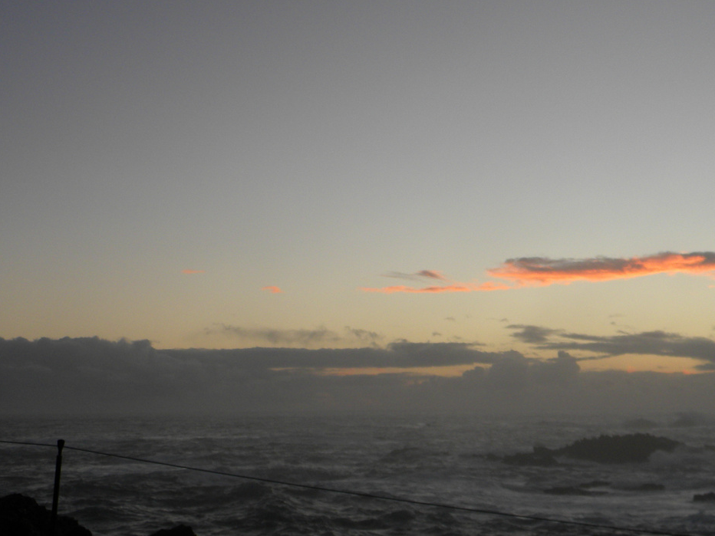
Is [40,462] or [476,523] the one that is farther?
[40,462]

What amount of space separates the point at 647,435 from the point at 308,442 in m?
30.1

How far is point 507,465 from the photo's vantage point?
139ft

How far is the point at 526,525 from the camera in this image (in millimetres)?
19387

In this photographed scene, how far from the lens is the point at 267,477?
3269cm

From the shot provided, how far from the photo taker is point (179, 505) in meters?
21.5

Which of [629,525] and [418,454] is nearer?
[629,525]

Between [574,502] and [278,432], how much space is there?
56940 millimetres

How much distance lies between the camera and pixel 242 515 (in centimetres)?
2003

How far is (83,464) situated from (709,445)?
5526 centimetres

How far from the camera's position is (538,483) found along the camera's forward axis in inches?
1317

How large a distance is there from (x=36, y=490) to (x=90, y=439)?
3996cm

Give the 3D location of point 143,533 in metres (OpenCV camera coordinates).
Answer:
(-5.37, 6.74, 16.87)

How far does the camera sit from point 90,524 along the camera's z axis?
18.1m

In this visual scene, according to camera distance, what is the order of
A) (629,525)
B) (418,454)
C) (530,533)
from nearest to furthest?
1. (530,533)
2. (629,525)
3. (418,454)

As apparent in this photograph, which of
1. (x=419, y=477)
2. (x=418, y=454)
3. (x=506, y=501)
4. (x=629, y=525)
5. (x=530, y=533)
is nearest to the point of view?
(x=530, y=533)

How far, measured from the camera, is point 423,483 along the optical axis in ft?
107

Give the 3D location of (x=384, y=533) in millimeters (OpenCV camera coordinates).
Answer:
(785, 7329, 17731)

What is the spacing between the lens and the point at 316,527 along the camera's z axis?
59.3 ft

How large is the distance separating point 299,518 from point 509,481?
18637 millimetres

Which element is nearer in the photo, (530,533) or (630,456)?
(530,533)

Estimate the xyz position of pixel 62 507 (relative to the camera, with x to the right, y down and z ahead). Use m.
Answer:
(-8.74, 7.19, 20.22)

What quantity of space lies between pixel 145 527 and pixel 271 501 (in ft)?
16.0
